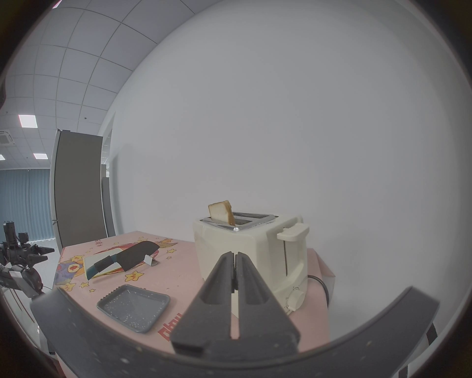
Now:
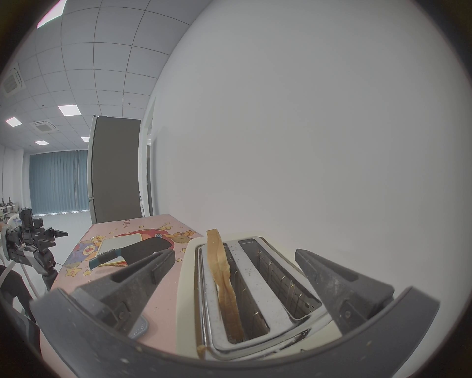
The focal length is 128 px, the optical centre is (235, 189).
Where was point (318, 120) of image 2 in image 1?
[260, 143]
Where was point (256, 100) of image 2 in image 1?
[220, 128]
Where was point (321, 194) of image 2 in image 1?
[265, 186]
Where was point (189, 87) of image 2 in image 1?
[157, 109]
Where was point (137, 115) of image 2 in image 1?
[93, 131]
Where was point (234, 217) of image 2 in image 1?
[209, 215]
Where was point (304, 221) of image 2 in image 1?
[258, 204]
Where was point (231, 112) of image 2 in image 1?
[200, 136]
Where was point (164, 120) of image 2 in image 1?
[127, 138]
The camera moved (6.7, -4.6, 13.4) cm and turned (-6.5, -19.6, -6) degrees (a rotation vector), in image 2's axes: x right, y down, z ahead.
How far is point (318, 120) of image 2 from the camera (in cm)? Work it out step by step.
Match in image 1: (260, 143)
Lens distortion: too large to triangulate
Depth ≈ 20.7 cm
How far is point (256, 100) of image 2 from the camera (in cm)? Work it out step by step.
Match in image 1: (220, 128)
Lens distortion: too large to triangulate
Depth ≈ 30.9 cm
